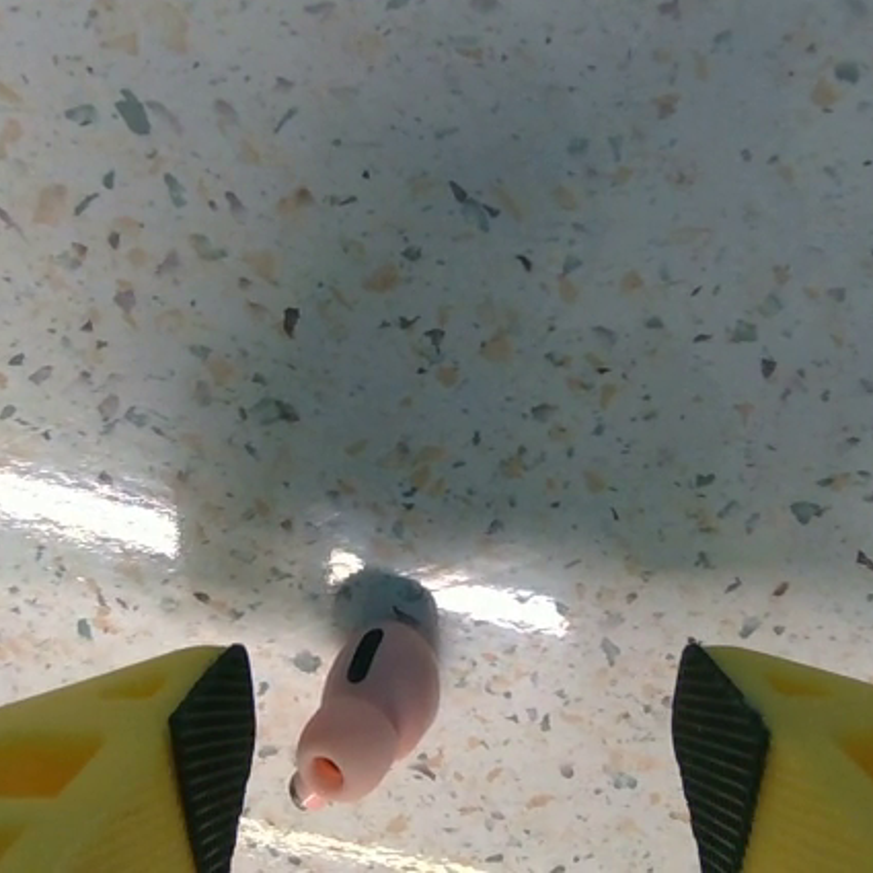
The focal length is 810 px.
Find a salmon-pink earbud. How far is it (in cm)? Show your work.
Position in the image: (366, 695)
Opposite edges: (333, 803), (414, 623)
Size in the image = √((414 − 333)² + (803 − 623)²) = 197 px
Physical size ≈ 2.4 cm
Depth = focal length × physical size ÷ size in the image = 810 × 2.4 ÷ 197 = 9.9 cm
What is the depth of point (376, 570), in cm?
10.8
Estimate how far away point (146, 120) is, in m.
0.09
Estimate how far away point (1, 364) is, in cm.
9.9
